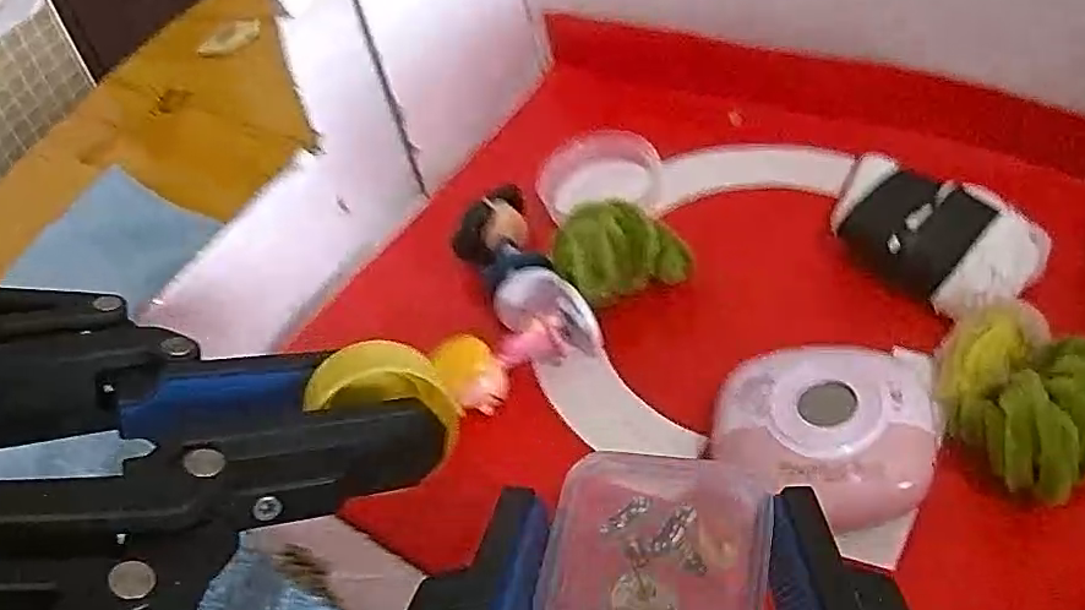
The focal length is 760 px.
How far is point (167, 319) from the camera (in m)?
0.182
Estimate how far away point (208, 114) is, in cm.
35.8
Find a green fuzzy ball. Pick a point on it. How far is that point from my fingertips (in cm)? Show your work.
Where the fingertips would meet: at (657, 533), depth ≈ 12.9 cm
Green fuzzy ball: at (612, 251), depth ≈ 20.5 cm
Ahead = object depth - fingertip depth = 20.5 - 12.9 = 7.6 cm
Right of the fingertips ≈ -1.1 cm
Down from the fingertips ≈ -5.6 cm
Straight-line distance = sqrt(ahead^2 + right^2 + down^2) = sqrt(7.6^2 + (-1.1)^2 + (-5.6)^2) = 9.5 cm
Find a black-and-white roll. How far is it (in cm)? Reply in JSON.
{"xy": [953, 246], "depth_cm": 19.4}
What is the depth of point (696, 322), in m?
0.211
